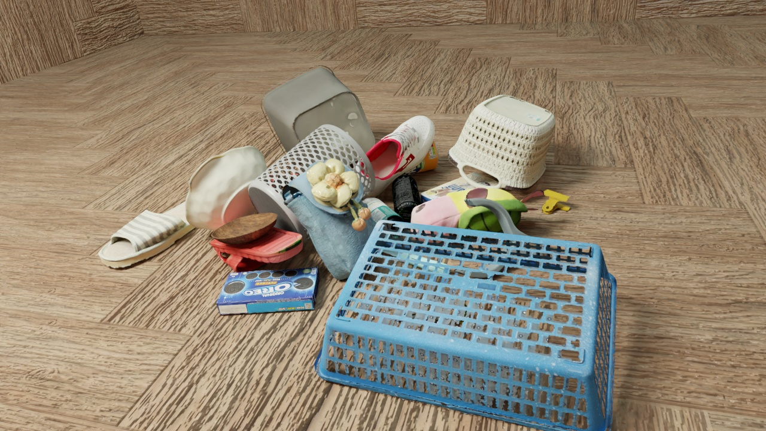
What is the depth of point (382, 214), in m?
0.985
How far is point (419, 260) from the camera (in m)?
0.916
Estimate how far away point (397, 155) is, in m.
1.076
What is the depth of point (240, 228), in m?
0.900
